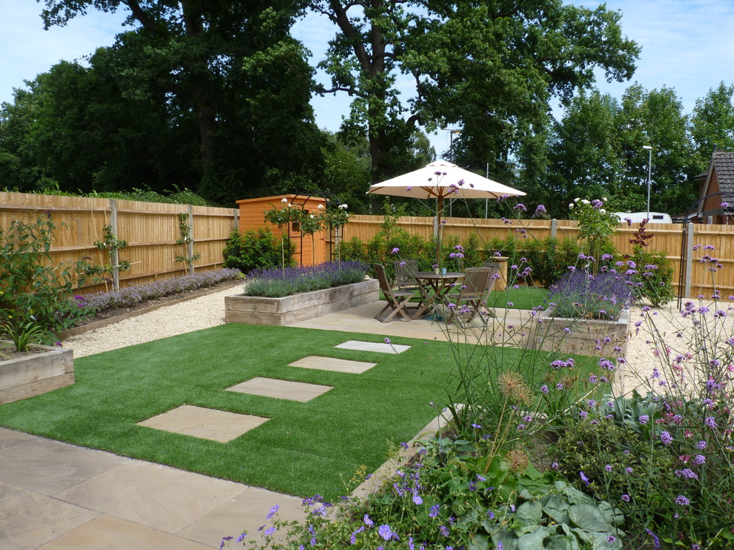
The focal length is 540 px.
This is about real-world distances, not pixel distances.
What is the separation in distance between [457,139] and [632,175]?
18443mm

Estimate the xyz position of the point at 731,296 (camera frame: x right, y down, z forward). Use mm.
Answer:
(2113, 127, 3107)

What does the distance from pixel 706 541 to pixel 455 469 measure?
3.14 ft

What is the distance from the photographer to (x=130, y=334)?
7.44 meters

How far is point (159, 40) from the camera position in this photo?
68.8 feet

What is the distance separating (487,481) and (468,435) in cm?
48

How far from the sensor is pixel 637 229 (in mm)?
12484

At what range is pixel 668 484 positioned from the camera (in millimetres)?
2240

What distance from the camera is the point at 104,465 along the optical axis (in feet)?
10.7

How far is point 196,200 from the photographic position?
16500 mm

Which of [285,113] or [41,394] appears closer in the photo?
[41,394]

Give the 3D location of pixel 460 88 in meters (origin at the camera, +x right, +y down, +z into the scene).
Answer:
(3.10, -6.21, 17.84)

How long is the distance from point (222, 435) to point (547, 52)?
66.1ft

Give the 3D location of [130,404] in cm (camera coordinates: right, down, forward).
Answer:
(-193, 106, 438)

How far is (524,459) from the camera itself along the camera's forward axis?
2336 millimetres

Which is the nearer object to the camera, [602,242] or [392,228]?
[602,242]

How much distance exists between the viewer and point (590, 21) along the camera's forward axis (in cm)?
2208

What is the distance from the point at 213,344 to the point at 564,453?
16.4ft

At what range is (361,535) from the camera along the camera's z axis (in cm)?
194

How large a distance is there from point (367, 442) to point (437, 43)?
16.8 meters

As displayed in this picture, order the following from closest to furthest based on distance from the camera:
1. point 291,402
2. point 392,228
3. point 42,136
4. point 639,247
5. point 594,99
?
1. point 291,402
2. point 639,247
3. point 392,228
4. point 42,136
5. point 594,99

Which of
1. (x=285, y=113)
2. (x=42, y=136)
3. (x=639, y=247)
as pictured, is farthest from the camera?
(x=42, y=136)

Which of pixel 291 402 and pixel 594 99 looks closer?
pixel 291 402
